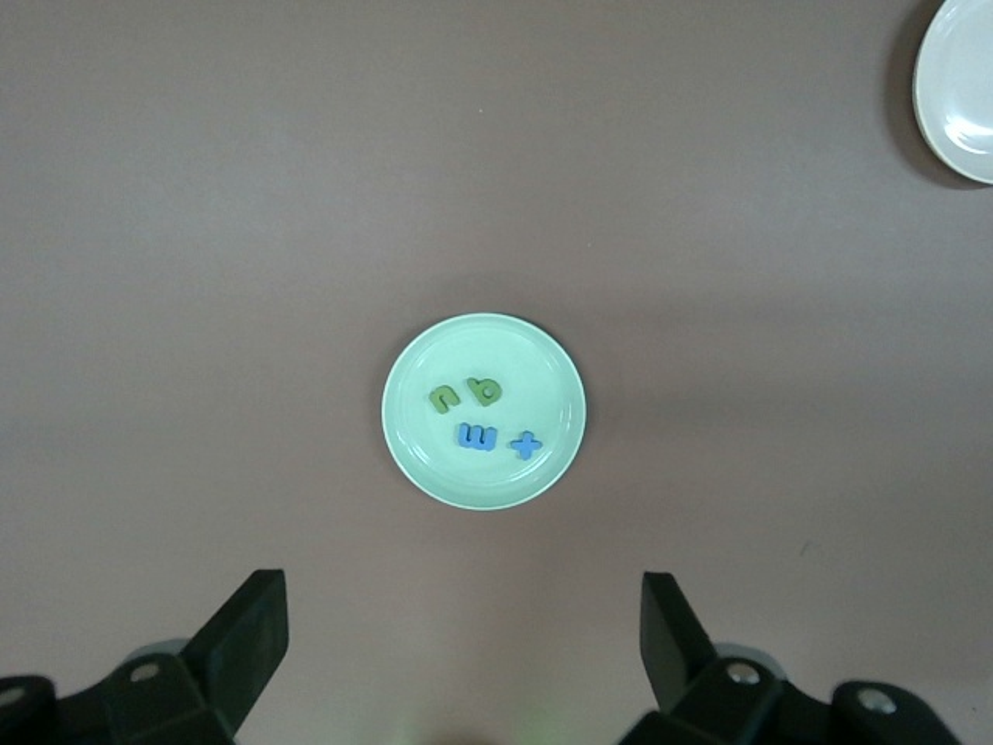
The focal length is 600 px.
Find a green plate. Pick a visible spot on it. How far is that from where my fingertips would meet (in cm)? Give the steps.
Where the fingertips would meet: at (463, 606), depth ≈ 16.4 cm
Green plate: at (484, 402), depth ≈ 60.9 cm
Forward = object depth − fingertip depth = 60.9 − 16.4 = 44.5 cm
Right of the fingertips ≈ -0.6 cm
Down from the fingertips ≈ -3.8 cm
Distance = √(forward² + right² + down²) = √(44.5² + (-0.6)² + (-3.8)²) = 44.7 cm
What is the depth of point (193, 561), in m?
0.64
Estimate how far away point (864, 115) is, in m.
0.57
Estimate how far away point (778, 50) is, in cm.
55.4
